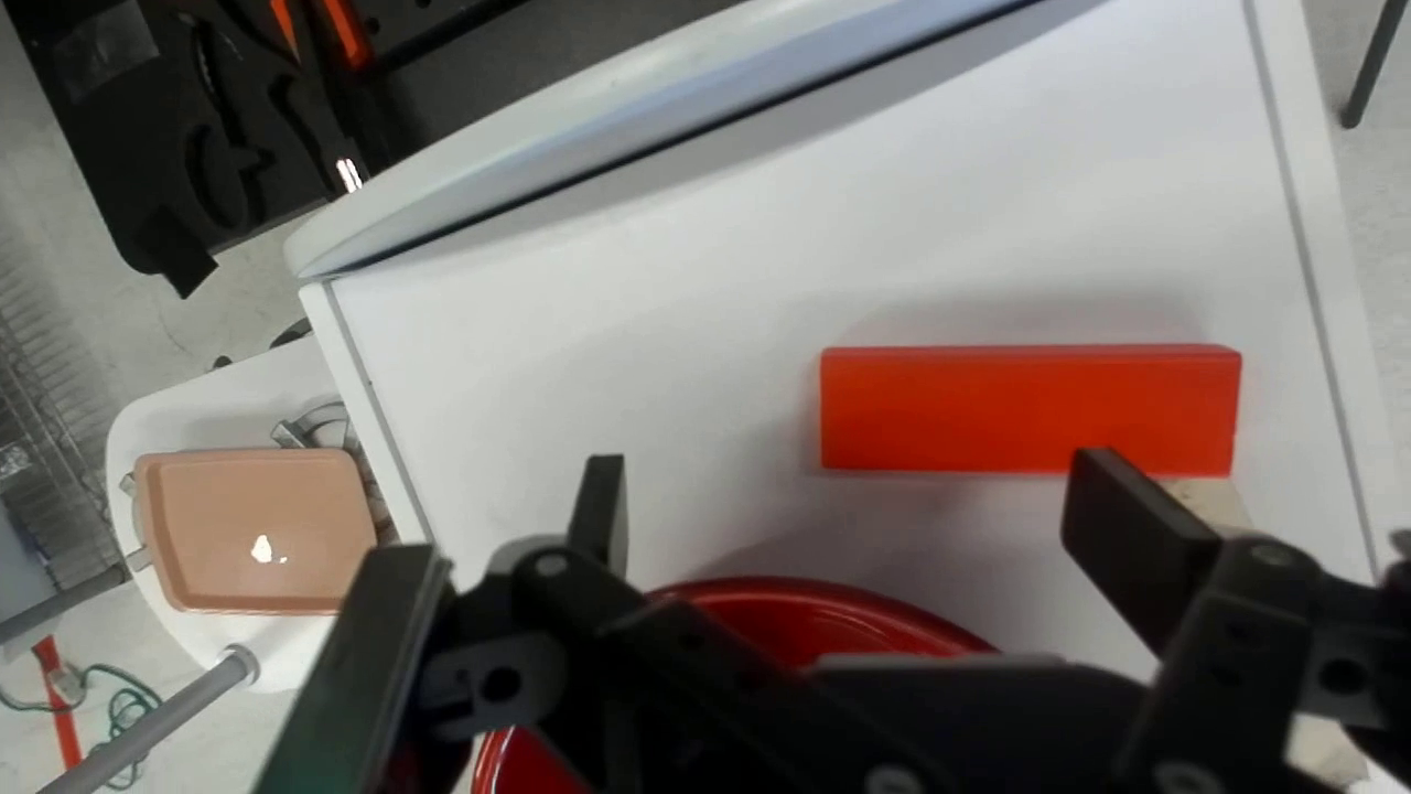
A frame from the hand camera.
narrower than 0.6 inches, the red-orange block?
a. Yes b. No
b.
